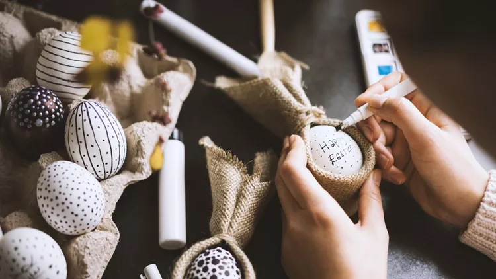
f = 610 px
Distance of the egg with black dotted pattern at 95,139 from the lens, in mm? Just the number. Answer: 418
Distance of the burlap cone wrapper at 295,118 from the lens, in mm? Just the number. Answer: 457
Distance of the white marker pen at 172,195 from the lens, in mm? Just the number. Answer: 458
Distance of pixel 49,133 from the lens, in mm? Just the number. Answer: 429
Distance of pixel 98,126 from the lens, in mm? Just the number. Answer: 419
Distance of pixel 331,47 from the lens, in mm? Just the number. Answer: 554
